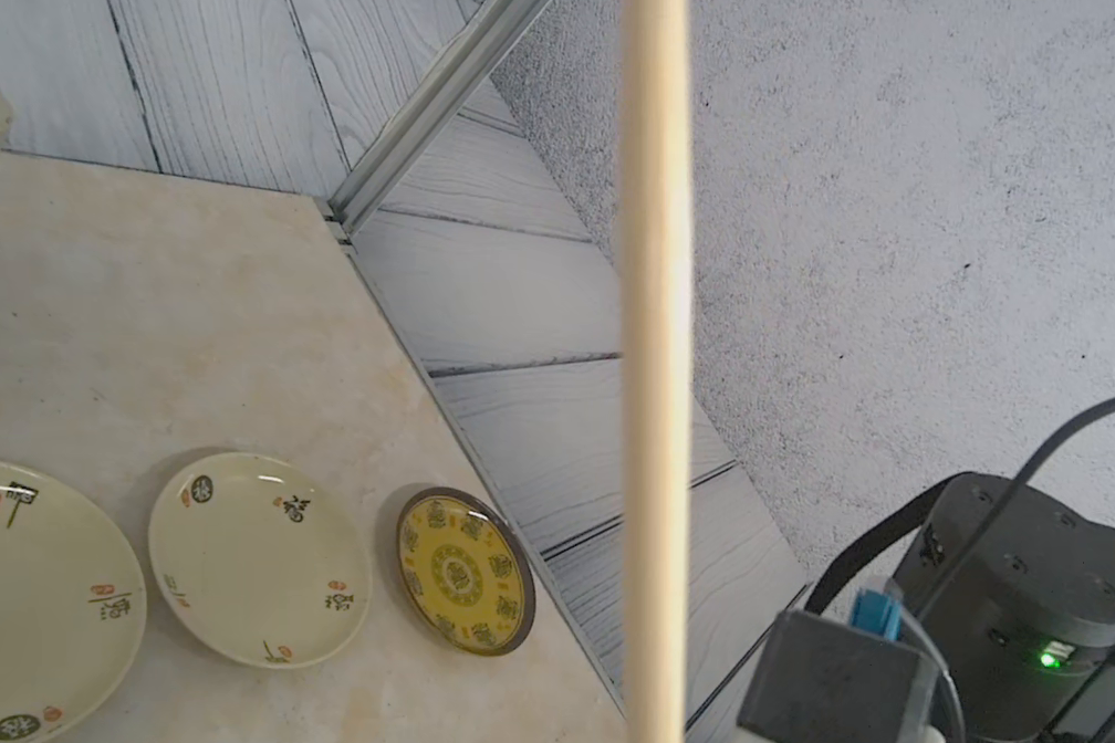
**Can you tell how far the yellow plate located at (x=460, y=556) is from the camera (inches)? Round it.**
26 inches

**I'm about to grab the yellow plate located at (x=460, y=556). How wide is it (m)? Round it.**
0.15 meters

